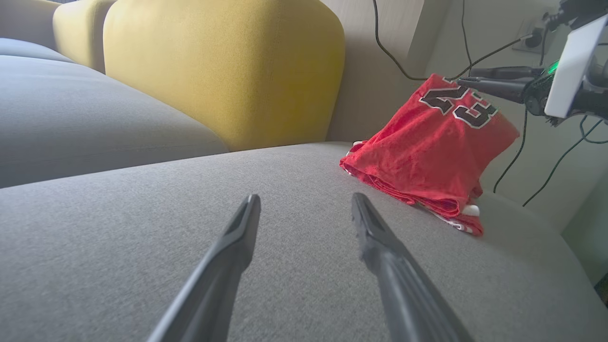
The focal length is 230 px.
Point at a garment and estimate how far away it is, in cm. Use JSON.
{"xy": [427, 152], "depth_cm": 26.8}
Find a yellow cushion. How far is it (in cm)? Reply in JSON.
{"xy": [223, 71], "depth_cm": 52.7}
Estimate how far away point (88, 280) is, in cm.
11.0
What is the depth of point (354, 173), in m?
0.315
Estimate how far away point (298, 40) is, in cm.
49.9
